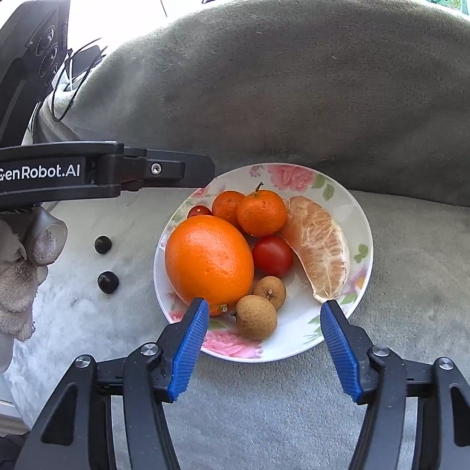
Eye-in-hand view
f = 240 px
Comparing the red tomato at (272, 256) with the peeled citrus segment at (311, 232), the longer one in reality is the peeled citrus segment.
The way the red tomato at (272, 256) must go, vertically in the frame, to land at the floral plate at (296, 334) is down.
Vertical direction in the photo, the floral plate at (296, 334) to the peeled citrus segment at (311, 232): up.
